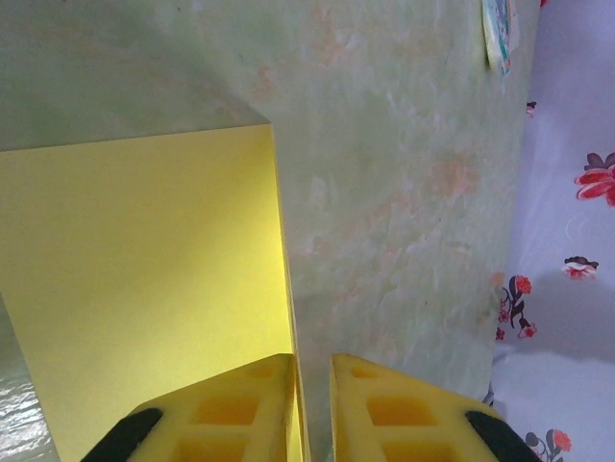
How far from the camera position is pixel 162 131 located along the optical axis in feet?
0.378

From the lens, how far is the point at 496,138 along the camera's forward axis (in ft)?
1.473

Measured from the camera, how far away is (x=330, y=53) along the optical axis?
17.6cm

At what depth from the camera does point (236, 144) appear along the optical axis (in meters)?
0.137

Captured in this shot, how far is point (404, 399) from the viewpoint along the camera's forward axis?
71 millimetres

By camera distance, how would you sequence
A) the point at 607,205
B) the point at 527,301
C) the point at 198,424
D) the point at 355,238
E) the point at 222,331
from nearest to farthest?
the point at 198,424 < the point at 222,331 < the point at 355,238 < the point at 607,205 < the point at 527,301

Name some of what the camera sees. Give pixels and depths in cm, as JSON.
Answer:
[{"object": "paper", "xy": [144, 289], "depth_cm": 11.4}]

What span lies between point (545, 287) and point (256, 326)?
609 mm

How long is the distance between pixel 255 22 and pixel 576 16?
26.71 inches

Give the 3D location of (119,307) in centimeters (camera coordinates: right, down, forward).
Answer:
(-5.5, 2.2, 10.9)

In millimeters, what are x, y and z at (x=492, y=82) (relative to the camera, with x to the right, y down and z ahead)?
(201, -161, 408)

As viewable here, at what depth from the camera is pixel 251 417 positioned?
7.1 cm

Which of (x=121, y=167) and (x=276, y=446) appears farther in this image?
(x=121, y=167)

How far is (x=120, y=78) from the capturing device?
4.08 inches

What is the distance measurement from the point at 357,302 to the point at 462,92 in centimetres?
22.3

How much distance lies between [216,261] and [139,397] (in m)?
0.049

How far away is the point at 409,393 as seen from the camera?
71mm

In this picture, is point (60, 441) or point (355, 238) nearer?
point (60, 441)
